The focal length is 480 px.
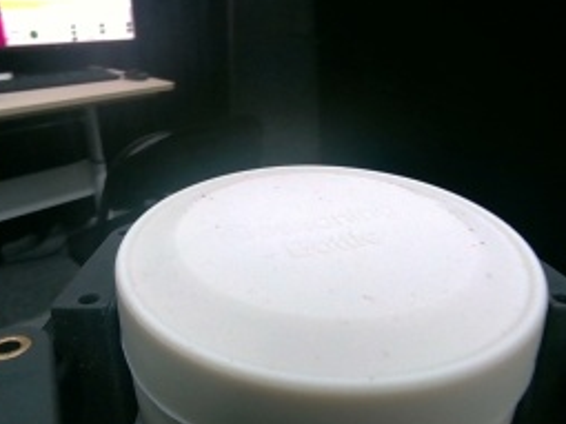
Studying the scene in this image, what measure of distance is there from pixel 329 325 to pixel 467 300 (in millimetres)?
20

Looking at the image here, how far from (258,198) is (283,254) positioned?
0.018 m

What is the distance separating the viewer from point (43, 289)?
1.698 metres

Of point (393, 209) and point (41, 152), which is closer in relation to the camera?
point (393, 209)

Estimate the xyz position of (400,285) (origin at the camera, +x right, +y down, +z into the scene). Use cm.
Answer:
(1.6, 1.0, 6.8)

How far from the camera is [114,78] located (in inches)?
70.91

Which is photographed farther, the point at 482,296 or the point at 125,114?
the point at 125,114

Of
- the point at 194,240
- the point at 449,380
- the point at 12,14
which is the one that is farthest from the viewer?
the point at 12,14

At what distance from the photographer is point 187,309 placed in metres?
0.063

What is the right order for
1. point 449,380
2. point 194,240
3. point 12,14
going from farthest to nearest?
point 12,14 → point 194,240 → point 449,380

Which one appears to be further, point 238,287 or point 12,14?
point 12,14

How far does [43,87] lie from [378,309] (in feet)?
6.162

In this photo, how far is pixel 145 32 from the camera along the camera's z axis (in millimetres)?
1961

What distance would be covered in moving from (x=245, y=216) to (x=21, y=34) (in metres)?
1.915

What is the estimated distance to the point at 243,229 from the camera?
0.260 ft

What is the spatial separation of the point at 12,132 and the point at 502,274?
2020 millimetres

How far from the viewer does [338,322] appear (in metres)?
0.061

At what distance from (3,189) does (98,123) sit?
17.88 inches

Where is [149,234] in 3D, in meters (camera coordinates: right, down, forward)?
(-0.022, 0.004, 0.079)

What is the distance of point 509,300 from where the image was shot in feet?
0.216

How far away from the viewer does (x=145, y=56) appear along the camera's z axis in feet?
6.553

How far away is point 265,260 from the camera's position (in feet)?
0.237

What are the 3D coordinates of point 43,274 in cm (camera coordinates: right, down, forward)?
(-91.6, 23.7, 179.0)
